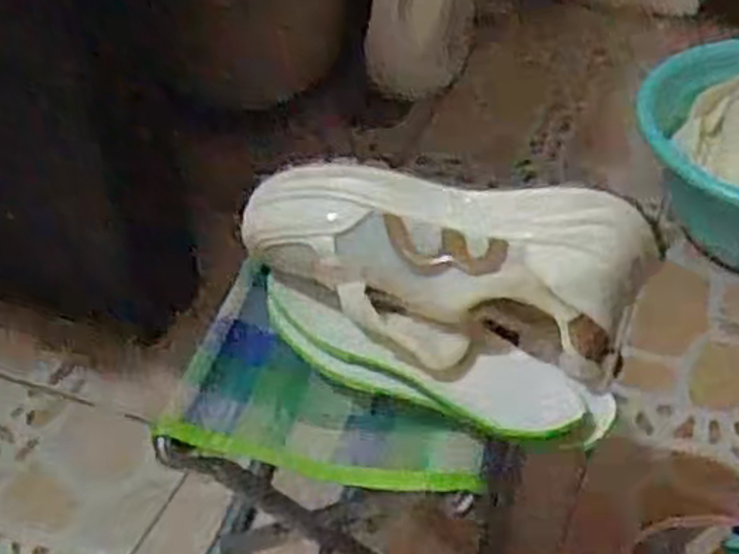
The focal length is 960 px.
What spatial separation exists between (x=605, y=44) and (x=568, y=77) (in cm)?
6.1

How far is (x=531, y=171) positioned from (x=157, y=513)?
0.578 meters

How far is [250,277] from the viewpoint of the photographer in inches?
25.10

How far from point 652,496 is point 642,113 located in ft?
1.354

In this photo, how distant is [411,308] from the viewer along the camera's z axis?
57.8 centimetres

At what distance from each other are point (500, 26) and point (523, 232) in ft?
2.229

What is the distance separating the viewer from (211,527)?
28.05 inches

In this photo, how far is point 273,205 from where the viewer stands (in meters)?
0.605

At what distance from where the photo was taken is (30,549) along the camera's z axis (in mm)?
719

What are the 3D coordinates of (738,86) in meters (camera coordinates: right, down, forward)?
(0.372, -0.192, 0.955)

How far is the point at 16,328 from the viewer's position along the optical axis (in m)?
0.854

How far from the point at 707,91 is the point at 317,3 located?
1.404ft

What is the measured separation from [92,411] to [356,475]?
13.45 inches

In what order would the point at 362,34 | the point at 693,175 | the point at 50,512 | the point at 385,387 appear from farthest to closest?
the point at 362,34
the point at 693,175
the point at 50,512
the point at 385,387

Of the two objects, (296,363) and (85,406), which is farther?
(85,406)

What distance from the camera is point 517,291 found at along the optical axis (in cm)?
54.3

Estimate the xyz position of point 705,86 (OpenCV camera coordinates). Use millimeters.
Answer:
(349, -197, 982)

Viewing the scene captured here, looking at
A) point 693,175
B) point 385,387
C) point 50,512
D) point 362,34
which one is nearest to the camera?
point 385,387

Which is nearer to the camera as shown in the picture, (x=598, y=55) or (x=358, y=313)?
(x=358, y=313)

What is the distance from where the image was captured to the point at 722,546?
0.661m

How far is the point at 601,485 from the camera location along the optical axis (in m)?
0.749

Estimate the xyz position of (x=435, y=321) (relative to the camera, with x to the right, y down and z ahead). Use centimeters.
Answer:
(4.0, 2.7, 57.7)

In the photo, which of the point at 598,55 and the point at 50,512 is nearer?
the point at 50,512
